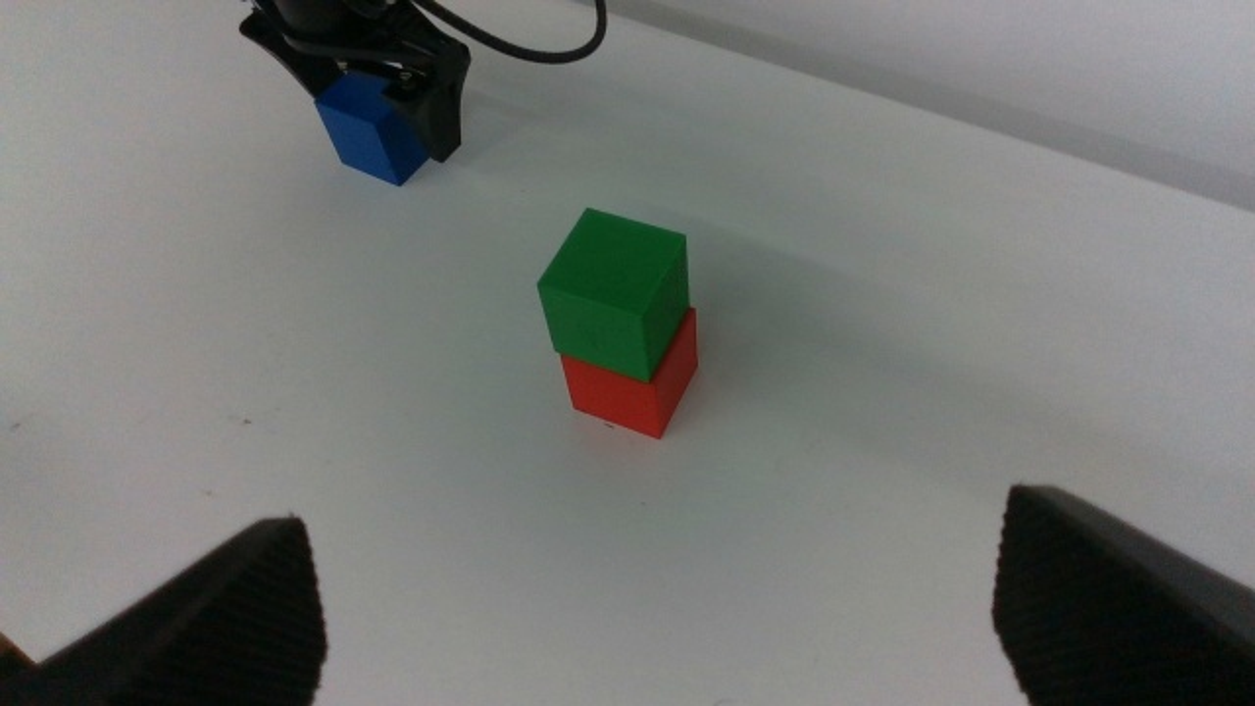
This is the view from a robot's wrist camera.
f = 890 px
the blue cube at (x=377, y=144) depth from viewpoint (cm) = 54
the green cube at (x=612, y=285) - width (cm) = 7
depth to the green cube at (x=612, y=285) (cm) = 38
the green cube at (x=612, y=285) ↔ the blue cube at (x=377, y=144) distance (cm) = 24
